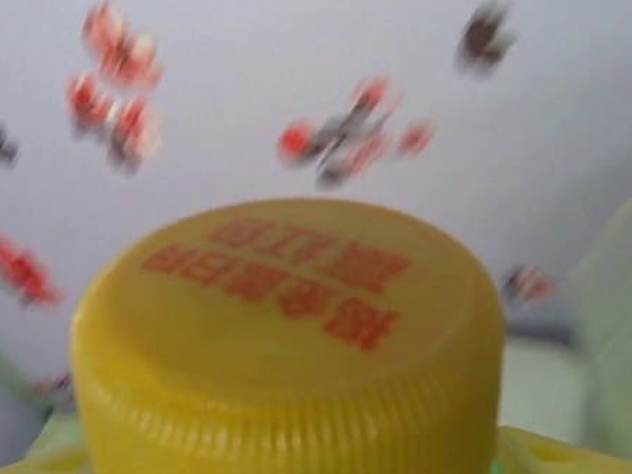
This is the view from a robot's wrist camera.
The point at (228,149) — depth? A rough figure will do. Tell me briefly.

48 centimetres, roughly.

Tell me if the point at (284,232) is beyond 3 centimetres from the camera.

yes

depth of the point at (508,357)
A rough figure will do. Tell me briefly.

I'd say 46 centimetres.

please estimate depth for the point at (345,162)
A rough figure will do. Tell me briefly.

Estimated at 46 centimetres.

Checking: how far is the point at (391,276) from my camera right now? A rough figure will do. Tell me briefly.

The point at (391,276) sits about 7 centimetres away.

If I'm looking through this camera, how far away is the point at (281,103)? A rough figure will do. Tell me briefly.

Maybe 44 centimetres.

